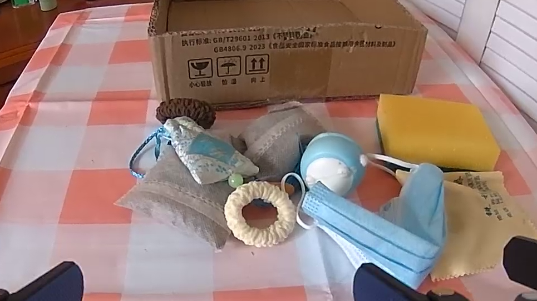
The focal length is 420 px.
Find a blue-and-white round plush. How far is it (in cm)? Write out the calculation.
Location: (333, 159)
Opposite edges: (302, 155), (364, 170)
Apparent size = √((364 - 302)² + (170 - 155)²) = 64 px
Physical size ≈ 4.4 cm
Depth = focal length × physical size / apparent size = 420 × 4.4 / 64 = 28.9 cm
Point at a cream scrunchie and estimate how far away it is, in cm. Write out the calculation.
Location: (268, 192)
Opposite edges: (242, 185), (277, 243)
Apparent size = √((277 - 242)² + (243 - 185)²) = 68 px
Physical size ≈ 4.4 cm
Depth = focal length × physical size / apparent size = 420 × 4.4 / 68 = 27.2 cm
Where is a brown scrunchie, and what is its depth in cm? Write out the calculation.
Location: (194, 109)
Opposite edges: (157, 108), (215, 115)
Apparent size = √((215 - 157)² + (115 - 108)²) = 58 px
Physical size ≈ 4.7 cm
Depth = focal length × physical size / apparent size = 420 × 4.7 / 58 = 34.0 cm
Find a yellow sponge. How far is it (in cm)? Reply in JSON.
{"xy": [447, 134], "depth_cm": 29.9}
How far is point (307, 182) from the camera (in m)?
0.283
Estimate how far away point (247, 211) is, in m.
0.283
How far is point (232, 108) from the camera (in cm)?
37.6
